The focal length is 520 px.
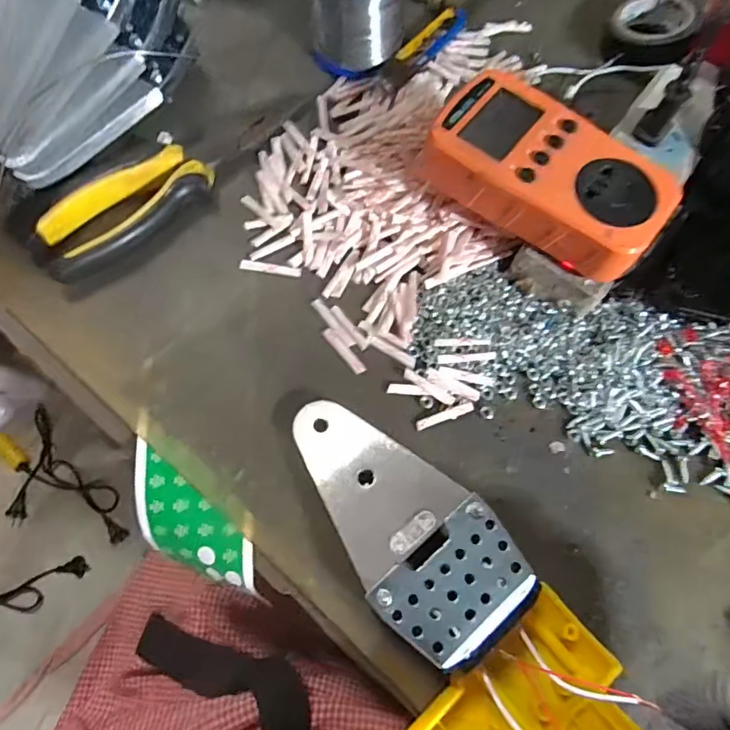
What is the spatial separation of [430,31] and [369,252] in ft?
0.583

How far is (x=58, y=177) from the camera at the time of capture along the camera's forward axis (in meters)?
0.322

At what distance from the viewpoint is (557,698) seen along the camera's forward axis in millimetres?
242

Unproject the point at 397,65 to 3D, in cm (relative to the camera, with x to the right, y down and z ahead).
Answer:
(2.2, -20.4, 35.5)

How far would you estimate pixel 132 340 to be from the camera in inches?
11.60

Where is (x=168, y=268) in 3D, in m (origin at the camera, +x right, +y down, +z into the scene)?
(-0.117, -0.057, 0.310)

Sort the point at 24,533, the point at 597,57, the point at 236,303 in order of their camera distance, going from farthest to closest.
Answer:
1. the point at 24,533
2. the point at 597,57
3. the point at 236,303

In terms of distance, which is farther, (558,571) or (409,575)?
(558,571)

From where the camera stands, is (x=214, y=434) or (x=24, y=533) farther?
(x=24, y=533)

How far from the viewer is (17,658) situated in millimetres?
899

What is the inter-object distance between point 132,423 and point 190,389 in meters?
0.034

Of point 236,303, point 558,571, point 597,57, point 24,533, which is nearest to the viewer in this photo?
point 558,571

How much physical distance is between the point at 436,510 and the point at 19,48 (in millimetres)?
304

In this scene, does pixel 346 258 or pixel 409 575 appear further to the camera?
pixel 346 258

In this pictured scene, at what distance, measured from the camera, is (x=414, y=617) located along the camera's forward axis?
233mm

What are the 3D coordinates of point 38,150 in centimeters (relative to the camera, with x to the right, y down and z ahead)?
(-18.8, -12.3, 30.1)

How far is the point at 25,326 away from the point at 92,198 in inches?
3.28

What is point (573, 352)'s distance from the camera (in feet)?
0.971

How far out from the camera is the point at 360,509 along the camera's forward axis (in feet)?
0.839

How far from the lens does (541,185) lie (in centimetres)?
26.1

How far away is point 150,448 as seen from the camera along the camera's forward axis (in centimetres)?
27.7

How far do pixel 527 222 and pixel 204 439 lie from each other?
0.677 ft

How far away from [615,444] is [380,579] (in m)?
0.150
